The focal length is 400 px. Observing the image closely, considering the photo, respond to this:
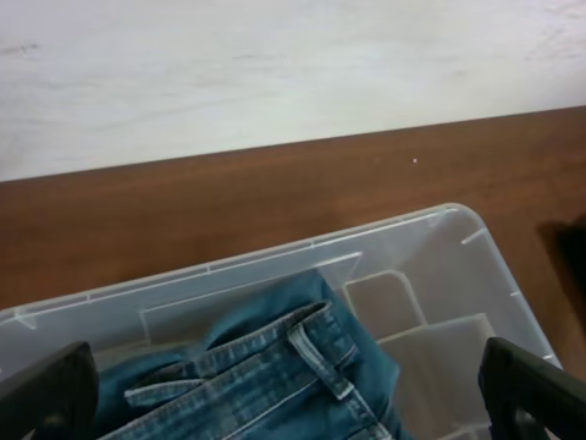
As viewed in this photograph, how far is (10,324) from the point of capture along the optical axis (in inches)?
9.76

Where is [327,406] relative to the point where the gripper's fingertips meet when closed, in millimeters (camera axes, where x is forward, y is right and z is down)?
(181, 26, 96)

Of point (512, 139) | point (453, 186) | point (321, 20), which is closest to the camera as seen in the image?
point (321, 20)

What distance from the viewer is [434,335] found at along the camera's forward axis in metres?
0.427

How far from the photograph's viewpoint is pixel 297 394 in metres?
0.278

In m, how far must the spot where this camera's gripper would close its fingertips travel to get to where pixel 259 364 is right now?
0.204

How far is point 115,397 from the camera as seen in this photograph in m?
0.266

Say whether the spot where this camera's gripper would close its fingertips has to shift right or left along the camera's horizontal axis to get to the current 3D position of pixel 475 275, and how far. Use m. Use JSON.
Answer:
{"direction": "right", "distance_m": 0.162}

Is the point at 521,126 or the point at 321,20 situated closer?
the point at 321,20

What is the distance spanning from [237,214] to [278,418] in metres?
0.242

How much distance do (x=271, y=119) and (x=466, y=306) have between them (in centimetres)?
28.6

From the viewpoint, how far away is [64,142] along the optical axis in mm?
401

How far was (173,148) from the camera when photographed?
18.11 inches

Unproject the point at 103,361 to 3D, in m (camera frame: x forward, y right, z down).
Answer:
(0.338, -0.164, 0.121)

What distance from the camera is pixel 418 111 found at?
1.734ft

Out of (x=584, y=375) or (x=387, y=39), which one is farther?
(x=584, y=375)

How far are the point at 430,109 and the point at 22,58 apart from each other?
0.455 m

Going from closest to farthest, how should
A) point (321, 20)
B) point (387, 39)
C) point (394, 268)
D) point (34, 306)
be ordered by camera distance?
point (34, 306) → point (321, 20) → point (387, 39) → point (394, 268)

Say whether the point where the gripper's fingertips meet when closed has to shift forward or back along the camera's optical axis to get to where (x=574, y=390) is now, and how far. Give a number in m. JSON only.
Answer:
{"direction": "back", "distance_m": 0.028}

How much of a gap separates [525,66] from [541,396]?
0.542 m

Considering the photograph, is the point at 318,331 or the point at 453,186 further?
the point at 453,186

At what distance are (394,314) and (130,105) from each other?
0.346 meters

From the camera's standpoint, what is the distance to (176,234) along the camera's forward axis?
43.6cm

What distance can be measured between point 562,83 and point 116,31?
58.1cm

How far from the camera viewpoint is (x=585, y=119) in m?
0.630

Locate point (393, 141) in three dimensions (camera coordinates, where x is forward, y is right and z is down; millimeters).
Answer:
(543, 137, -108)

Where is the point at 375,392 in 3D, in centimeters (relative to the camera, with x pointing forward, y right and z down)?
(28.6, 5.9, 12.5)
